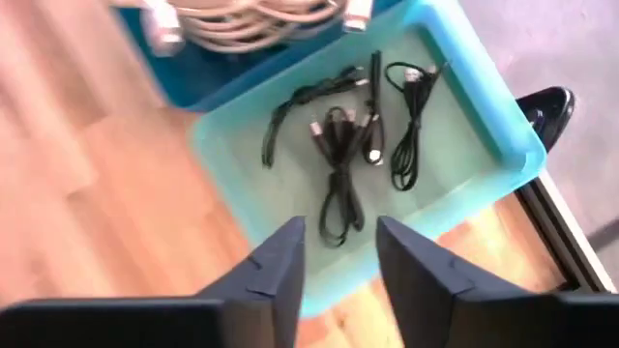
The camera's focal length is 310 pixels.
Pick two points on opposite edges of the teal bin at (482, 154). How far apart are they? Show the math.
Real size ≈ 26.4 cm
Edge pixels: (241, 227), (497, 73)
Size in pixels = sqrt((497 - 241)^2 + (227 - 73)^2) = 299 px
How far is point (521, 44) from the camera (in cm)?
113.0
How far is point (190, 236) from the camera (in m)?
0.321
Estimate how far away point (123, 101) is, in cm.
31.8
